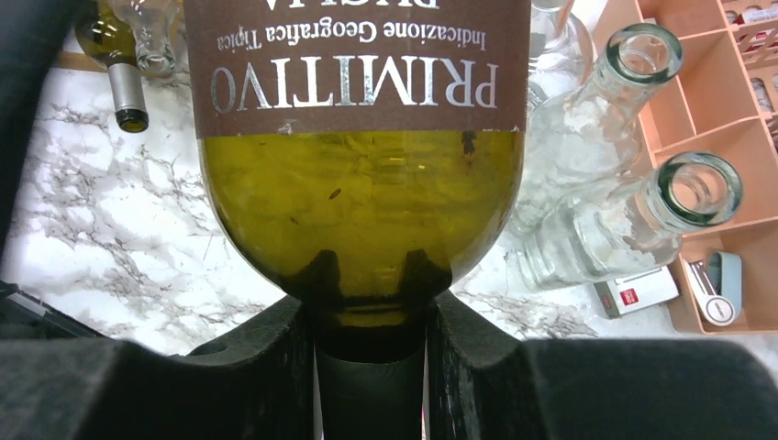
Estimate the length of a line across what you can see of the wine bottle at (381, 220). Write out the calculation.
True size ~ 6.6 cm
Opposite edges: (219, 220), (505, 220)
Apparent size = 505 - 219 = 286 px
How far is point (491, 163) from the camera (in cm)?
8.4
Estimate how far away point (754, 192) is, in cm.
32.2
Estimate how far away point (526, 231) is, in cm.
38.3
